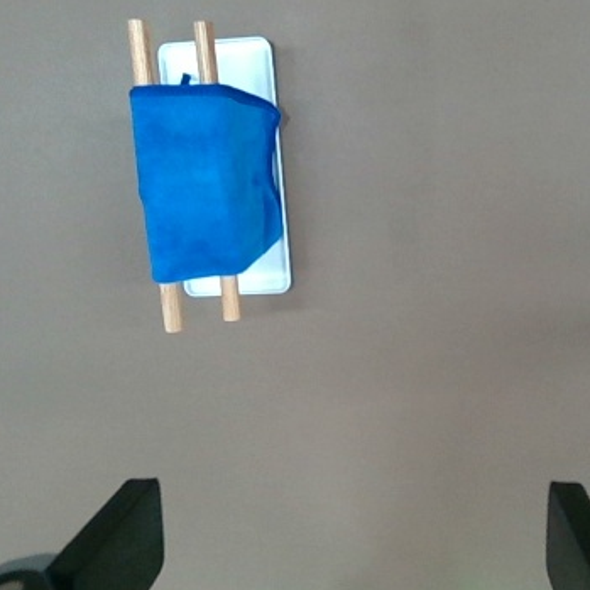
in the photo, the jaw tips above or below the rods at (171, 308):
below
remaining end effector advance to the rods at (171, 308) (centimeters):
36.6
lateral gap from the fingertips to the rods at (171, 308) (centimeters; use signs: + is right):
-17.1
